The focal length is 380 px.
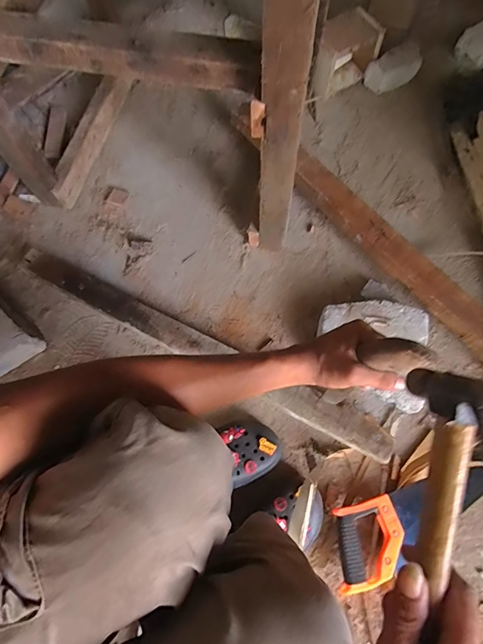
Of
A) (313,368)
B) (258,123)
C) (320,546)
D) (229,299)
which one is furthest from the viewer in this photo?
(229,299)

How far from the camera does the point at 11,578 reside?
0.207 meters

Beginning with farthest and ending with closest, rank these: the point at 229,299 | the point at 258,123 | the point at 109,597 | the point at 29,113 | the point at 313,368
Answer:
the point at 29,113, the point at 229,299, the point at 258,123, the point at 313,368, the point at 109,597

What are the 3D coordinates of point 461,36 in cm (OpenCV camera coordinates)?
(58.7, -76.0, 100.5)

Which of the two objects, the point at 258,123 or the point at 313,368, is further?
the point at 258,123

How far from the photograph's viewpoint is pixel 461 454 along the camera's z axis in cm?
22.9

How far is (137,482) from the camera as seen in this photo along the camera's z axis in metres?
0.215

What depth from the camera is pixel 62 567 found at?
20.5 centimetres

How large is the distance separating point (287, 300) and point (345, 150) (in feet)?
1.423

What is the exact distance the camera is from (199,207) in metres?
0.884

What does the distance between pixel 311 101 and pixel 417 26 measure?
41.4cm

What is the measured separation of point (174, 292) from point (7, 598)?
648 mm

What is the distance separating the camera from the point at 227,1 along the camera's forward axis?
112.9 cm

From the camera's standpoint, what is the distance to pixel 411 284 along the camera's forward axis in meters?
0.748

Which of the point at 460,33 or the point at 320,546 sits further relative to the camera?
the point at 460,33

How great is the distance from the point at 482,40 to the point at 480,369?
2.836ft

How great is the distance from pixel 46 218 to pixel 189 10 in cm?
78.8

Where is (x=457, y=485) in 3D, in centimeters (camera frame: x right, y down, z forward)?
(13.3, 10.1, 23.2)

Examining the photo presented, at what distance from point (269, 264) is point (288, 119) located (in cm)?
35.0

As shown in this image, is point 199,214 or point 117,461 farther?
point 199,214

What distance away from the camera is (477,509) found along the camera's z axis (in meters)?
0.661

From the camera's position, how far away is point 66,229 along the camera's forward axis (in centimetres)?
85.8

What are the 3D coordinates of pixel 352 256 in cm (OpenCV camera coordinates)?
(24.5, -14.5, 83.2)
